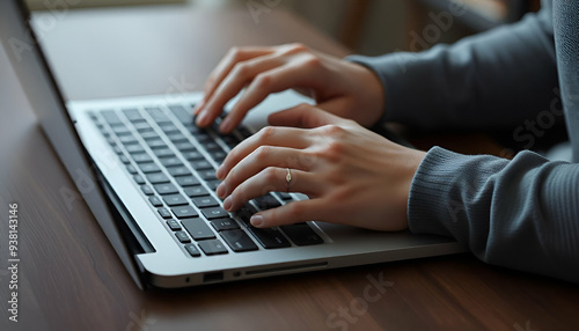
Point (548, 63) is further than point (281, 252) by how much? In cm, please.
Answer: By about 30.9 cm.
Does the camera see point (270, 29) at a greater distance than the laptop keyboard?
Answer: yes
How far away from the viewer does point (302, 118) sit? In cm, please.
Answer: About 103.4 cm.
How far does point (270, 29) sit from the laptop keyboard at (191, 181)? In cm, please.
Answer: Looks like 49.3 cm.
